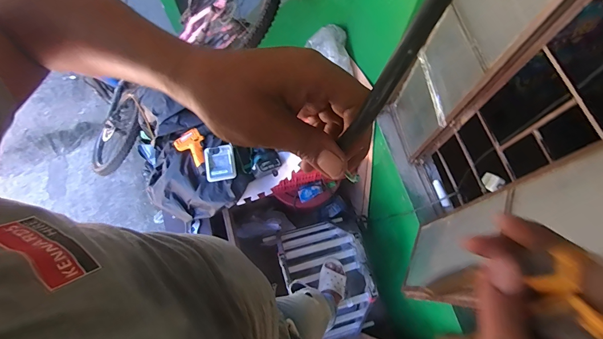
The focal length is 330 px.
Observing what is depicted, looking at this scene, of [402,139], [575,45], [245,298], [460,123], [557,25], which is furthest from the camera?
[575,45]

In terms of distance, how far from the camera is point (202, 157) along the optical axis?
4.444ft

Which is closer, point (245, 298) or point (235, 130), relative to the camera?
point (235, 130)

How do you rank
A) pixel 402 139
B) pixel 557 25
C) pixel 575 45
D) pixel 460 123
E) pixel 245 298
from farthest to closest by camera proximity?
1. pixel 575 45
2. pixel 402 139
3. pixel 460 123
4. pixel 557 25
5. pixel 245 298

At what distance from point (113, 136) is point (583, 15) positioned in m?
2.509

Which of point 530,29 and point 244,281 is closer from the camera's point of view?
point 244,281

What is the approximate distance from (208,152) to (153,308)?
1118 millimetres

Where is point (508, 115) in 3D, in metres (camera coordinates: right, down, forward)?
(1.346, -0.354, 2.116)

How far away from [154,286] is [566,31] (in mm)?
2301

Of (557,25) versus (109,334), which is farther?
(557,25)

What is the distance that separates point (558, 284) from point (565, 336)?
25mm

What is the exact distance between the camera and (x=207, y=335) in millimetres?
313

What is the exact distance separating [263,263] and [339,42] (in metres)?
1.360

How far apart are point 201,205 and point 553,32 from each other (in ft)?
4.042

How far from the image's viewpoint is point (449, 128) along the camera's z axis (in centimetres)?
103.0

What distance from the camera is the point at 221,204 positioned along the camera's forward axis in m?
1.356

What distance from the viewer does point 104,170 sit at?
1664 mm

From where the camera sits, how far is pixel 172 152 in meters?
1.392

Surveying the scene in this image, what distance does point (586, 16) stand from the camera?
1671 mm

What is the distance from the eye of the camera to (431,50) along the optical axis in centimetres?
107.9

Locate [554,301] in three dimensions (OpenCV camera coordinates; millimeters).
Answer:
(130, 68, 168)

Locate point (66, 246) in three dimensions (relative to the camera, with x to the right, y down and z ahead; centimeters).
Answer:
(-18.3, 6.0, 25.3)

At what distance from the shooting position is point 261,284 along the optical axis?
1.566 feet
